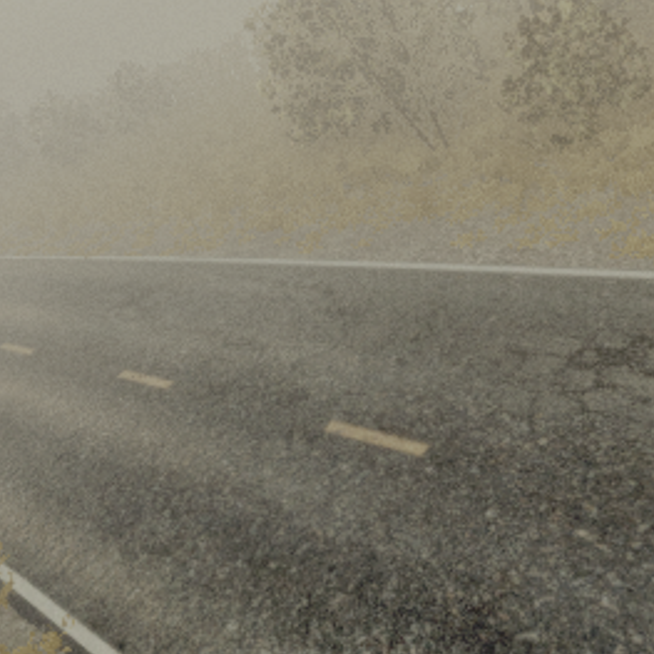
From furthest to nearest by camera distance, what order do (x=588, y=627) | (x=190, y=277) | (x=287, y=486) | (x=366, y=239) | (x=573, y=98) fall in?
(x=190, y=277) > (x=366, y=239) > (x=573, y=98) > (x=287, y=486) > (x=588, y=627)

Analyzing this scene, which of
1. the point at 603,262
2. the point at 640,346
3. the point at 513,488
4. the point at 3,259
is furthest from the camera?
the point at 3,259

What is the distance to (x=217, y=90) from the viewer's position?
1305 inches

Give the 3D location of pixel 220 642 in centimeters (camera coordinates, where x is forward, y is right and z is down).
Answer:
(858, -107, 329)

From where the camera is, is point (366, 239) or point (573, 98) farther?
point (366, 239)

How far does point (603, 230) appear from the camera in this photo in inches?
456

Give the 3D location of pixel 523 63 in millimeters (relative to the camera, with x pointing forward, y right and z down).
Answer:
(15026, 3874, -5149)

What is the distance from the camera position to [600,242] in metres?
11.5

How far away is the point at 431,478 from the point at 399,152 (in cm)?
1022

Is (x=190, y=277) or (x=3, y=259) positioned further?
(x=3, y=259)

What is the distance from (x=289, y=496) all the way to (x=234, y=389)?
3103 millimetres

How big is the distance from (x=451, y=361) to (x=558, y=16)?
7059mm

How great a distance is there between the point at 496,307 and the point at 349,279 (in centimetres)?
358

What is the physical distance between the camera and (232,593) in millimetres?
9057

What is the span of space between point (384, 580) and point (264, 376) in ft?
16.4

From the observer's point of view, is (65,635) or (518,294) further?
(518,294)

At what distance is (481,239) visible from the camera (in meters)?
13.2

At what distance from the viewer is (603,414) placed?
8.33 m

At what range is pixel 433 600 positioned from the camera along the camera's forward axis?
755 centimetres

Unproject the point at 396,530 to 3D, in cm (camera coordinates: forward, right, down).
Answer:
(849, 78, 215)
